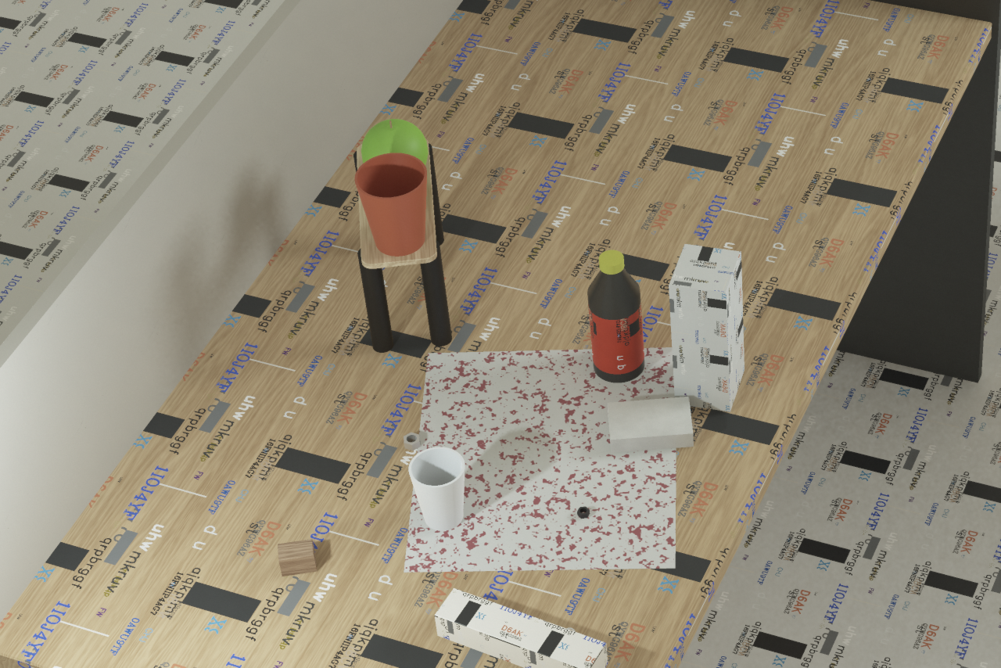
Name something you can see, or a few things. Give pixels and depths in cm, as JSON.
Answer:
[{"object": "box", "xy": [707, 326], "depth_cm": 303.1}, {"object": "nut", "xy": [411, 438], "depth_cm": 312.6}]

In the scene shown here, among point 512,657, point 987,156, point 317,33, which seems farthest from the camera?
point 987,156

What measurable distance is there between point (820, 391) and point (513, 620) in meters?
1.40

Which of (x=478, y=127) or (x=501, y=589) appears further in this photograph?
(x=478, y=127)

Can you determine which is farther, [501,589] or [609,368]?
[609,368]

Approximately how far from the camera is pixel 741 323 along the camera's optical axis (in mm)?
3106

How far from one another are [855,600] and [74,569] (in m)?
1.31

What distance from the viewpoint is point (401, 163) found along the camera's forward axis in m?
3.13

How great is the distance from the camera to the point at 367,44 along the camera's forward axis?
3529mm

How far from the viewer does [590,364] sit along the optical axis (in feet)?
10.50

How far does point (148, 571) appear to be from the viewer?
9.864 feet

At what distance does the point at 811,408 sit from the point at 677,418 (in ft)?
3.51

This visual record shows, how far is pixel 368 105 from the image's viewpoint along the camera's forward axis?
3.58 m

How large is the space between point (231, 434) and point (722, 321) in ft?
2.06

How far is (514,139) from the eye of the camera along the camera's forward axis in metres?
3.55

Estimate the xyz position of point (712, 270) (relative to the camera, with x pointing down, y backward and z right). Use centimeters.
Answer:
(-7.5, -301.6, 24.9)

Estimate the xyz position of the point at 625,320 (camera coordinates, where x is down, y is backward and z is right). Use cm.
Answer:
(-1.7, -310.4, 15.1)

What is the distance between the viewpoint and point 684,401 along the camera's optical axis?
10.185ft
